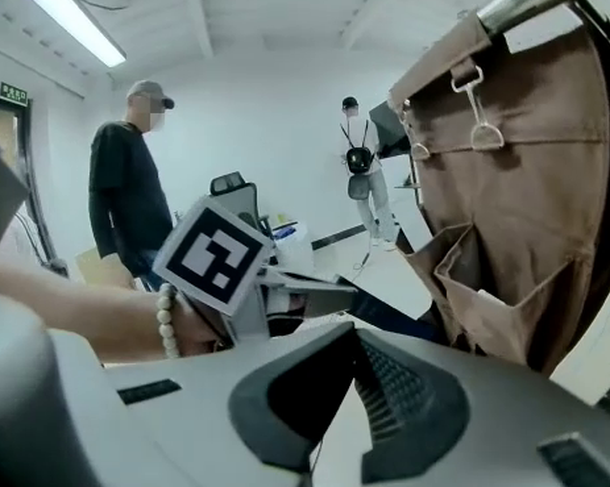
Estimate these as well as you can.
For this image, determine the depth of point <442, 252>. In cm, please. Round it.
Approx. 18 centimeters.
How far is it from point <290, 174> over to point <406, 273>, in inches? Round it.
Approx. 64 inches.
